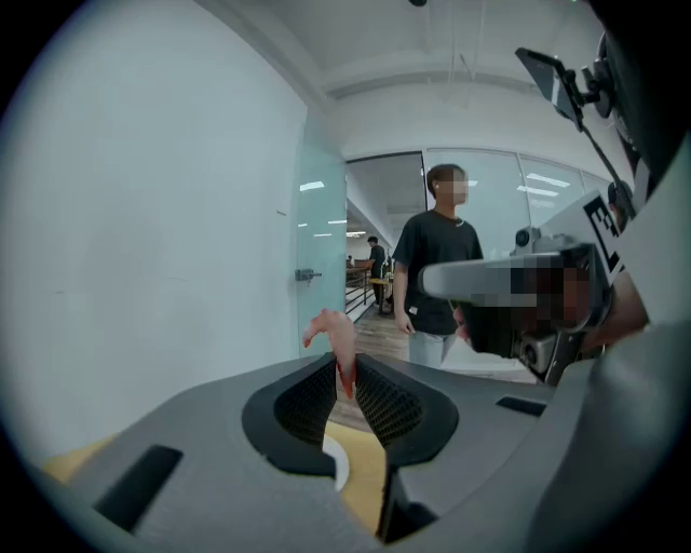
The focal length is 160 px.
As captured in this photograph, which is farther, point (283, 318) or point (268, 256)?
point (283, 318)

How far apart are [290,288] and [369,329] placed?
1.791 meters

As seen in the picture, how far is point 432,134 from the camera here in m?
1.336

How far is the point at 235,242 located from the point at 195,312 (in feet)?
1.215

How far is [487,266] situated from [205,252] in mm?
835

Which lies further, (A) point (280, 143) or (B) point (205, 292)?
(A) point (280, 143)

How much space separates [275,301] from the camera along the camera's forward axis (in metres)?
0.982

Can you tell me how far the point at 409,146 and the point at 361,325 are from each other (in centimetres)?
263.1

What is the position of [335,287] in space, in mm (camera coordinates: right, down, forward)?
(-96, 133, 1575)

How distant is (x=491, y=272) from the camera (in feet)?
0.262

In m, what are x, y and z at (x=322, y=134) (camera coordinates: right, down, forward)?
(-0.207, -1.268, 1.207)

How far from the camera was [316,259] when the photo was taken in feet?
4.213

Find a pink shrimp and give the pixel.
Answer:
(335, 329)

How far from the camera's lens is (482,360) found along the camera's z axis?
129.1cm

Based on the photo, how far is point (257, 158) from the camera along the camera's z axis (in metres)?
0.735

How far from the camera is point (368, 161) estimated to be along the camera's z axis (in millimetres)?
1737

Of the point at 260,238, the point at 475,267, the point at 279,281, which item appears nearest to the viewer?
the point at 475,267

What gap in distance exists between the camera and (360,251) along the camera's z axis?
3.637m
